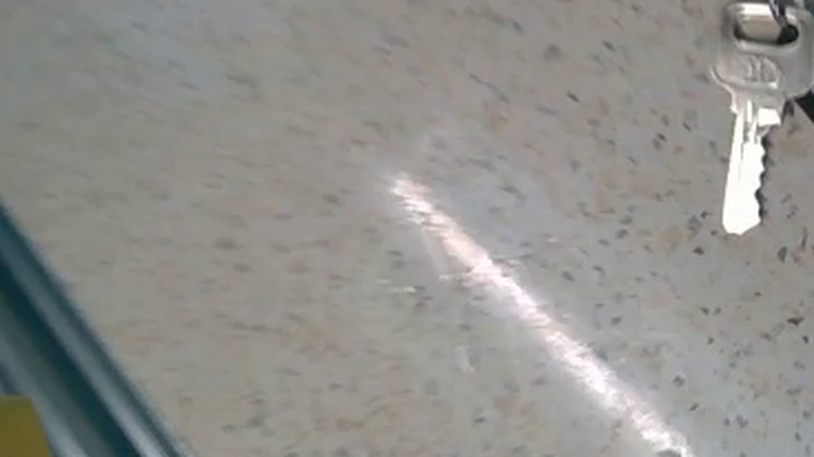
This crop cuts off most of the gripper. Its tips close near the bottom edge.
Seen from the wrist camera, the small key at 770,58 is offset from the fingertips by 6.8 centimetres to the right.
Measured from the camera, the small key at 770,58 is 19.5 centimetres away.
